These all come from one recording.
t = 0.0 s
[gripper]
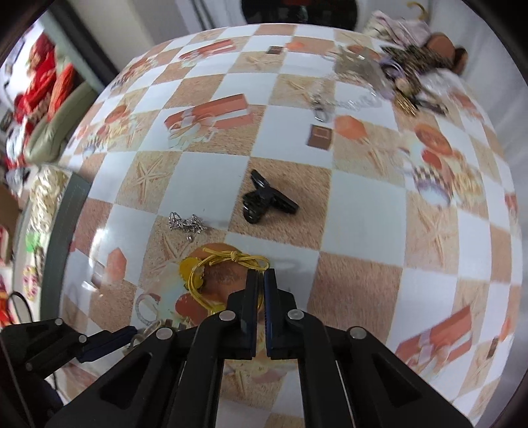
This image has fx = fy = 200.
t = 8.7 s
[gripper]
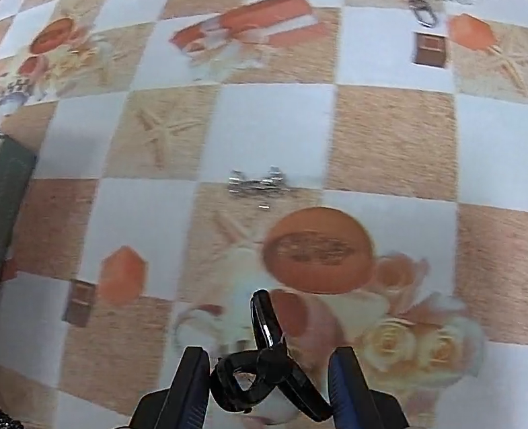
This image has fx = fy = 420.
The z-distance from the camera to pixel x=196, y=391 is 0.099 m.
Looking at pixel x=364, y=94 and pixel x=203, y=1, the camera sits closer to pixel x=364, y=94.
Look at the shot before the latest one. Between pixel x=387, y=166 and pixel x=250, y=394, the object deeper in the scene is pixel x=387, y=166.
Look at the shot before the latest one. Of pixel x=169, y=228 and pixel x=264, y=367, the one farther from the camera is pixel x=169, y=228.
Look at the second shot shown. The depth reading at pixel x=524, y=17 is 0.208 m.
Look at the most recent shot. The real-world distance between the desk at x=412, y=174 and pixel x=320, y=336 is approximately 0.090 m.
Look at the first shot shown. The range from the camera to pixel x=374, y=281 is 0.120 m.
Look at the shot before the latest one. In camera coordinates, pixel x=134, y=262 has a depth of 0.150 m.
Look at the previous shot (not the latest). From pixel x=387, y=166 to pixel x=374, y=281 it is 0.094 m.
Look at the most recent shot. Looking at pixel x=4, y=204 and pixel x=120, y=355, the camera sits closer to pixel x=120, y=355.
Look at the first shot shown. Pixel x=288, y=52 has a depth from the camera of 0.199 m.
